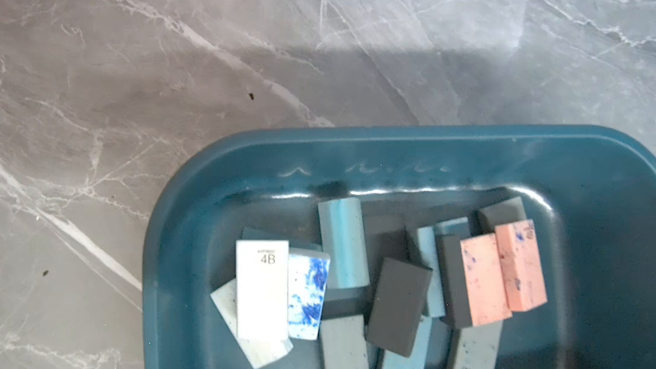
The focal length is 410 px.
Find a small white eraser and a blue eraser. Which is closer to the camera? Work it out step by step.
Small white eraser: pixel (260, 258), depth: about 19.1 cm
Blue eraser: pixel (341, 214), depth: about 21.3 cm
Comparison: 19.1 < 21.3
Closer to the camera: small white eraser
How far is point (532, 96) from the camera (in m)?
0.25
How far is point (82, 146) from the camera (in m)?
0.22
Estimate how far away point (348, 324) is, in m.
0.22
